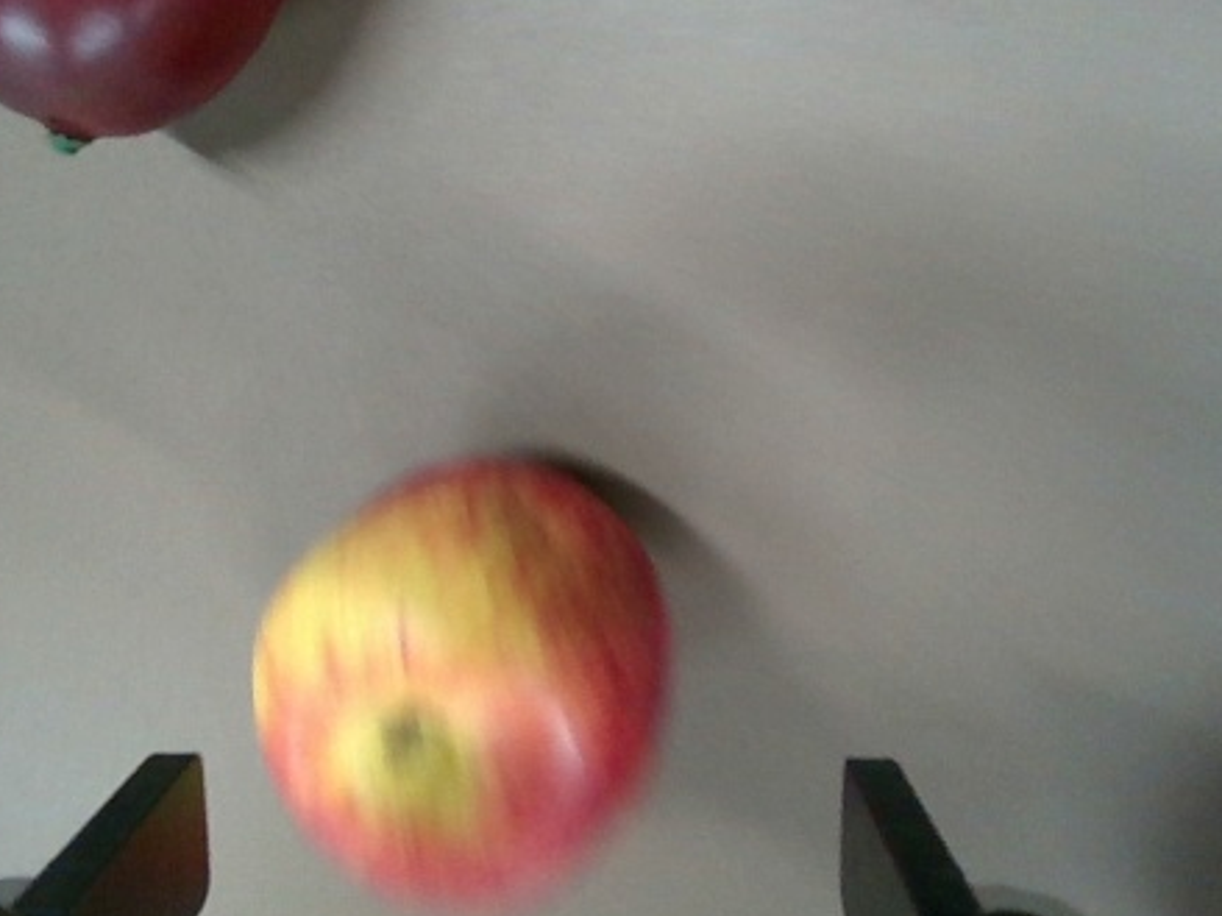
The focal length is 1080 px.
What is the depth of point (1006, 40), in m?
0.173
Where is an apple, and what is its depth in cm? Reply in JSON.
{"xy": [460, 658], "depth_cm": 16.4}
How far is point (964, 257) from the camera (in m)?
0.185
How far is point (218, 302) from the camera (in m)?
0.231
